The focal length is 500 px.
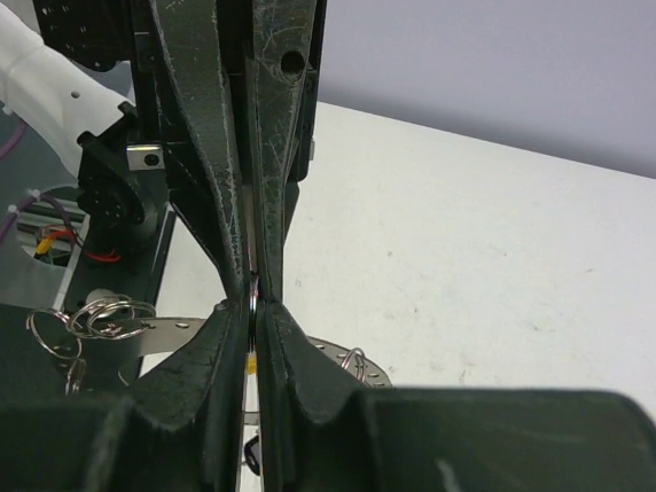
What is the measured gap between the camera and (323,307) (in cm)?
52.0

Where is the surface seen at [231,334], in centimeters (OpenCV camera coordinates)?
(-2.3, 2.1, 11.7)

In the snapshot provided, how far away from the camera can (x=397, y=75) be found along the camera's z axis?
67.9 cm

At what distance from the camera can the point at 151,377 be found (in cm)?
8.7

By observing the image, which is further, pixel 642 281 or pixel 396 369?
pixel 642 281

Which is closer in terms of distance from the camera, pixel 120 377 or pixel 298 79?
pixel 298 79

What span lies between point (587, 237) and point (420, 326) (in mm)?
305

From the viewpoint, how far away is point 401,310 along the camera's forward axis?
0.550m

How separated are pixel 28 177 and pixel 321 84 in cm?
39.6

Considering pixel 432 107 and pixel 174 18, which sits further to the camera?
pixel 432 107

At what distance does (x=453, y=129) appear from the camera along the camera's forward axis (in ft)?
2.486

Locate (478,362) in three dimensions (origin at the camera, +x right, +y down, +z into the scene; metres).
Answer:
(0.156, 0.123, 0.546)

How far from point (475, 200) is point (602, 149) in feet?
0.848

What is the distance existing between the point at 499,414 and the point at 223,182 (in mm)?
128

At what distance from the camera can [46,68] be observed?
36.9 cm

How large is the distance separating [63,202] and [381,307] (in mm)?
351

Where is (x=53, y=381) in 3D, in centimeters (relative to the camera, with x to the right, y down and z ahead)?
(-23.2, 11.5, 39.3)

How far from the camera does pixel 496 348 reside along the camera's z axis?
0.562 m

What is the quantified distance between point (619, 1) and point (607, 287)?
33.1 cm

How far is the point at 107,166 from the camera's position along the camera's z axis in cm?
36.0

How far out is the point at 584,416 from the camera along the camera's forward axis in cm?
3.5

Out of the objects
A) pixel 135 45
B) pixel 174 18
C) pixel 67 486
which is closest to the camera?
pixel 67 486

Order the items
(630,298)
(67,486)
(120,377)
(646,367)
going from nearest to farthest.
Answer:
(67,486), (120,377), (646,367), (630,298)
